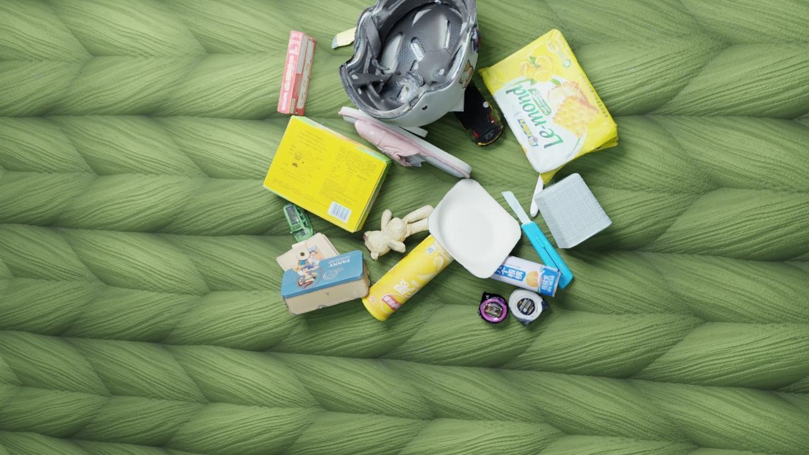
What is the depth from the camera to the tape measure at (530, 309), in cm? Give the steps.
Opposite edges: (512, 291), (538, 317)
True span across the view ≈ 7.0 cm
Span in pixels = sqrt((538 - 512)^2 + (317 - 291)^2) = 37 px
Focal length ≈ 580 px
Distance from the camera = focal length * true span / span in pixels = 580 * 7.0 / 37 = 109.7 cm
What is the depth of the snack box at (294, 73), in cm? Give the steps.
Opposite edges: (304, 33), (290, 114)
True span across the view ≈ 15.9 cm
Span in pixels = sqrt((304 - 290)^2 + (114 - 33)^2) = 82 px
Distance from the camera = focal length * true span / span in pixels = 580 * 15.9 / 82 = 112.5 cm
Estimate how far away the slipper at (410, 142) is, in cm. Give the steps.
Opposite edges: (340, 109), (467, 178)
True span across the view ≈ 27.1 cm
Span in pixels = sqrt((467 - 340)^2 + (178 - 109)^2) = 145 px
Distance from the camera = focal length * true span / span in pixels = 580 * 27.1 / 145 = 108.4 cm
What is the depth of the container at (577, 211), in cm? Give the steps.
Opposite edges: (554, 183), (587, 239)
True span across the view ≈ 11.8 cm
Span in pixels = sqrt((587 - 554)^2 + (239 - 183)^2) = 65 px
Distance from the camera = focal length * true span / span in pixels = 580 * 11.8 / 65 = 105.3 cm
